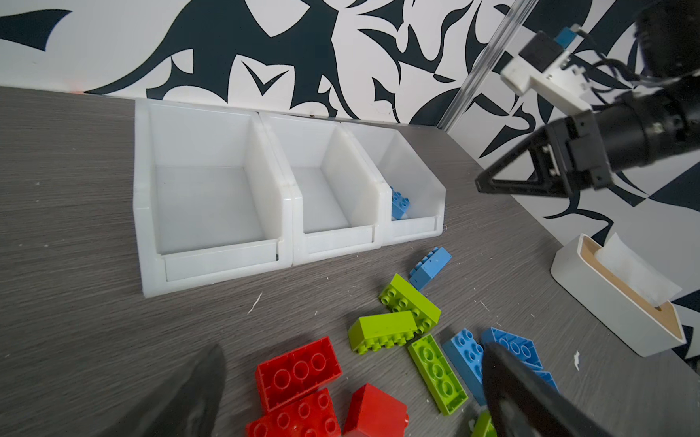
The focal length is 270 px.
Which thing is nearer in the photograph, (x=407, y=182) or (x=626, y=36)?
(x=407, y=182)

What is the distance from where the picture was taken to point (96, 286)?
0.221 m

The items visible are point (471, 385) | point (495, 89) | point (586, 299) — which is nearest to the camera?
point (471, 385)

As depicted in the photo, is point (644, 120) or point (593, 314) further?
point (593, 314)

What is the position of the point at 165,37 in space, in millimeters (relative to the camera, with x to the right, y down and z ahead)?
(-271, -249, 379)

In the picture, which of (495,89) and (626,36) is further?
(495,89)

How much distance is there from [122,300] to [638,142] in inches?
17.96

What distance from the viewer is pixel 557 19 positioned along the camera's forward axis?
2.006 feet

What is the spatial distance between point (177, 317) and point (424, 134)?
0.680m

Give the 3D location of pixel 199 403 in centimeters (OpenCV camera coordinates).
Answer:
(-4.6, 5.3, 8.4)

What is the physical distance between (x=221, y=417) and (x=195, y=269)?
10.6 centimetres

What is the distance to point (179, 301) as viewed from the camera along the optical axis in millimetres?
238

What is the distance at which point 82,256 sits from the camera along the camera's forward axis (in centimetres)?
23.0

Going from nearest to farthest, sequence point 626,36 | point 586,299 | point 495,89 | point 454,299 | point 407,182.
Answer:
1. point 454,299
2. point 407,182
3. point 586,299
4. point 626,36
5. point 495,89

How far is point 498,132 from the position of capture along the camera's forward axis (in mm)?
740

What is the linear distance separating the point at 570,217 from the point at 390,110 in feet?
1.666

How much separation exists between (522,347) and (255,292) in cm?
32.1

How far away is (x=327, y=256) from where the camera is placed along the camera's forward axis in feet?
0.971

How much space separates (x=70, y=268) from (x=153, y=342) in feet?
0.307

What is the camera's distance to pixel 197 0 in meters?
0.369

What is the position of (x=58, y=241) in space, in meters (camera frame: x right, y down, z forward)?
(-0.252, 0.018, 0.230)

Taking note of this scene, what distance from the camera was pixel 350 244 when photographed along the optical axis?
31.1 centimetres

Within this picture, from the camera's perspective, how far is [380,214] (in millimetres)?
326
